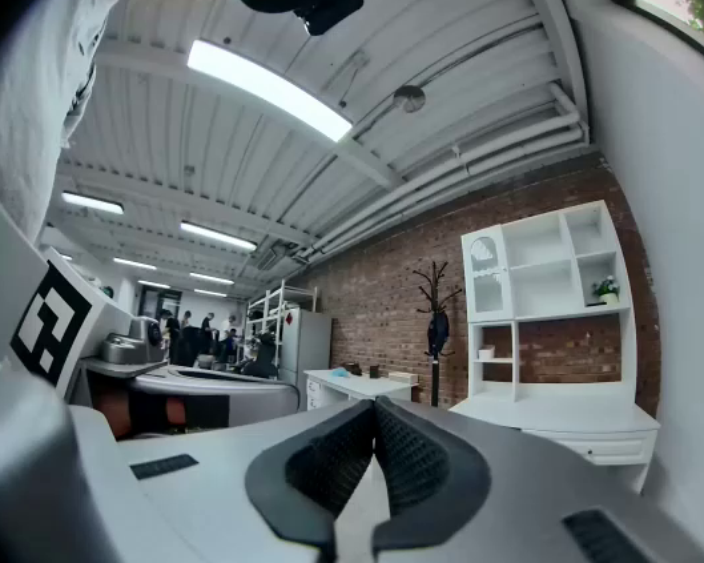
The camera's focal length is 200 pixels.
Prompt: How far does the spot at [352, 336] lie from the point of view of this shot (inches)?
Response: Depth: 105.1 inches.

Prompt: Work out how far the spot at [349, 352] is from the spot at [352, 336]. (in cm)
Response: They're about 22.2 centimetres apart.

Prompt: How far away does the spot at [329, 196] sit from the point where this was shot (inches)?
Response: The depth is 103.5 inches.

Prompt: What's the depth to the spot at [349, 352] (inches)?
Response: About 103.7 inches from the camera.

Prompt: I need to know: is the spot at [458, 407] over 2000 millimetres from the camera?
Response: No.

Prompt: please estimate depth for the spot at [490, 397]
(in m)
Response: Looks like 1.022 metres.

